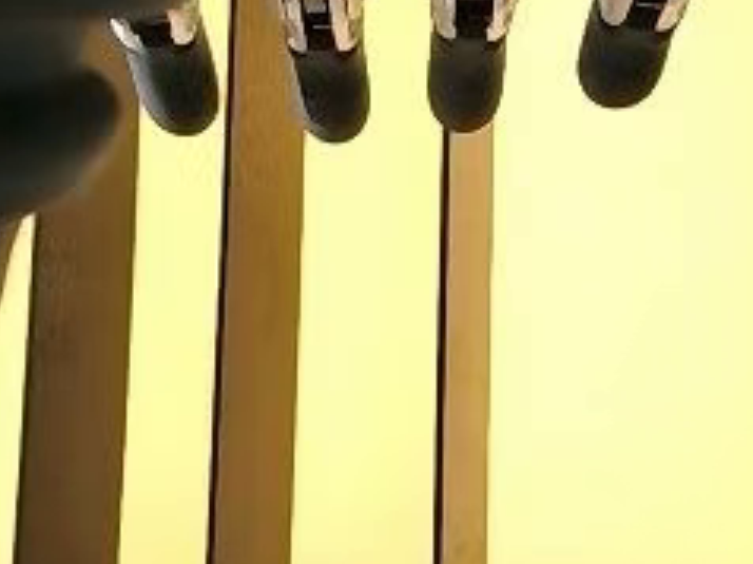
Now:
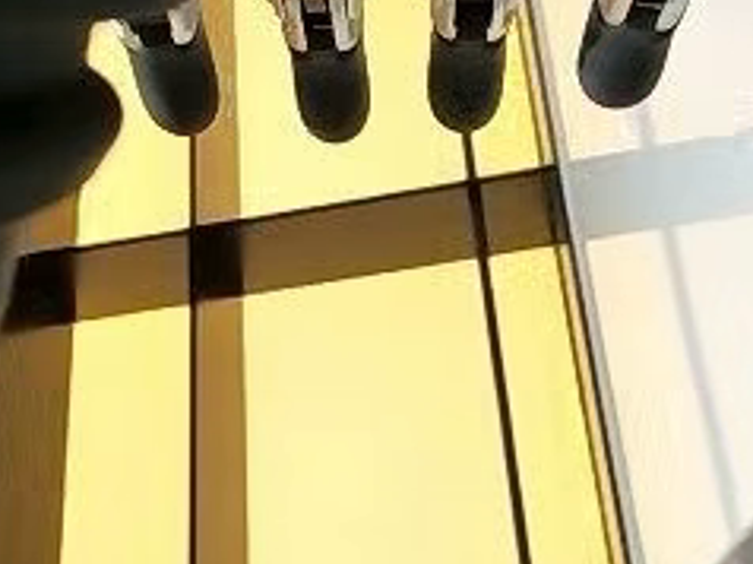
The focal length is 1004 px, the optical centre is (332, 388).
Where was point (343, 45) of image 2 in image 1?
on the gripper
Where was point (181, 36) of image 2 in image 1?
on the gripper
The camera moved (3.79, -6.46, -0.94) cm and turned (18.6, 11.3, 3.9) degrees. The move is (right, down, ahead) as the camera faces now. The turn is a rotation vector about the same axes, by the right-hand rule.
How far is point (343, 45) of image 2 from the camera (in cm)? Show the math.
In image 1: it moves with the camera, so can't triangulate
Depth by eye ≈ 15.7 cm
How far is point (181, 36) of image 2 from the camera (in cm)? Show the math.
In image 1: it moves with the camera, so can't triangulate
Depth by eye ≈ 15.3 cm
